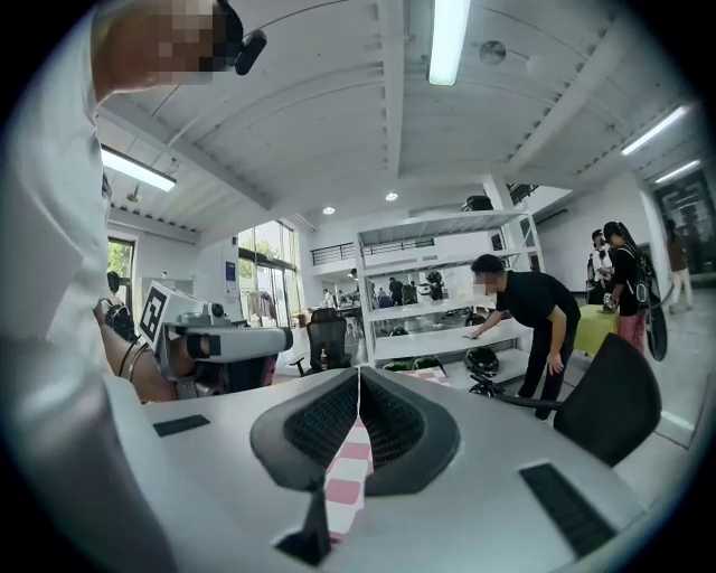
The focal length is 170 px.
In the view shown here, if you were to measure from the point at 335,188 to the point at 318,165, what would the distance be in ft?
1.280

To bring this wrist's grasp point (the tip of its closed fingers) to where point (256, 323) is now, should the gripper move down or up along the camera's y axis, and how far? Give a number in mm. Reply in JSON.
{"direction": "down", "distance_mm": 902}

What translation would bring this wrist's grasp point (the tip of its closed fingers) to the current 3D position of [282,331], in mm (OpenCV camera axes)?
(-69, -9, 47)

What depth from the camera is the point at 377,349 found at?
1.614 m

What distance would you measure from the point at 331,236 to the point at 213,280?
3677 millimetres

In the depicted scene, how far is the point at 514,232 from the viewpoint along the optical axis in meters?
1.683

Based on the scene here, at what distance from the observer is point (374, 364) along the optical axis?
4.699 feet

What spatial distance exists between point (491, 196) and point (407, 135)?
1.433m

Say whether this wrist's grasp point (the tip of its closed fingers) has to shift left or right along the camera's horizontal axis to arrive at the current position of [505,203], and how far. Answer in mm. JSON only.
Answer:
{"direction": "right", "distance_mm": 1902}

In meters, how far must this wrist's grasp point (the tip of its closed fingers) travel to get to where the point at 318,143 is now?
2.091

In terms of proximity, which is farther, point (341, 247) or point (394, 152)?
point (341, 247)

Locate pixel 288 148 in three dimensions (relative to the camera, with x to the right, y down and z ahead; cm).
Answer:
(-76.1, -144.4, 141.3)

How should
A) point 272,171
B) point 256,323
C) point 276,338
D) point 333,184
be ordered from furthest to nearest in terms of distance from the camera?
point 256,323, point 333,184, point 272,171, point 276,338

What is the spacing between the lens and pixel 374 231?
154.9 centimetres

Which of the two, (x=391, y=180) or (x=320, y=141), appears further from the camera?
(x=391, y=180)

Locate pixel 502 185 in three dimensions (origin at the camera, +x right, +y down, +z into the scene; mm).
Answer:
(1931, -1375, 1707)

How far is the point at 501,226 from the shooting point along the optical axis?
5.763 ft

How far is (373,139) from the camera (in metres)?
1.478

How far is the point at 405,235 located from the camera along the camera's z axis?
1.824 m

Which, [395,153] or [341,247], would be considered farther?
[341,247]

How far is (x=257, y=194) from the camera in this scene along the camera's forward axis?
194.6 cm

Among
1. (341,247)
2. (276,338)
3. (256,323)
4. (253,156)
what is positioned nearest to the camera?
(276,338)

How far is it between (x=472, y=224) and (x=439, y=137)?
1.067m

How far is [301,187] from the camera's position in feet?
6.929

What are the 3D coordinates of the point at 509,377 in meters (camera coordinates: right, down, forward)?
(1.450, 0.893, 1.221)

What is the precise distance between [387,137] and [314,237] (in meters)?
4.558

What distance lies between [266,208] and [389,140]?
1.853 meters
